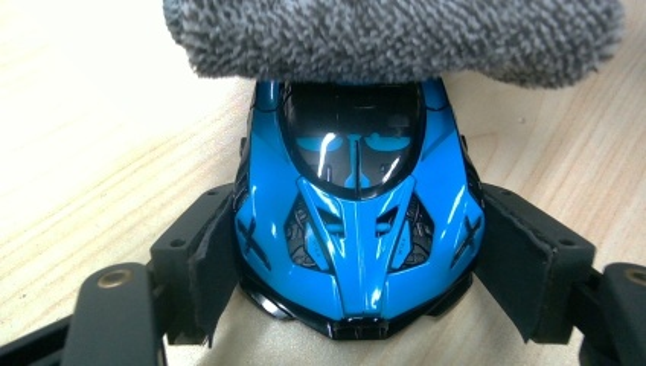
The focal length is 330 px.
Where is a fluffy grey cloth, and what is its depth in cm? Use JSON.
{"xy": [535, 41], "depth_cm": 7.5}
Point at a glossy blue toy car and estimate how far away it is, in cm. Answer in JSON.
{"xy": [360, 218], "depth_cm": 7.7}
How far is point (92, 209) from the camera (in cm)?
11.2
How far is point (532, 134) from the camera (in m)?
0.13
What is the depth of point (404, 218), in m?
0.08
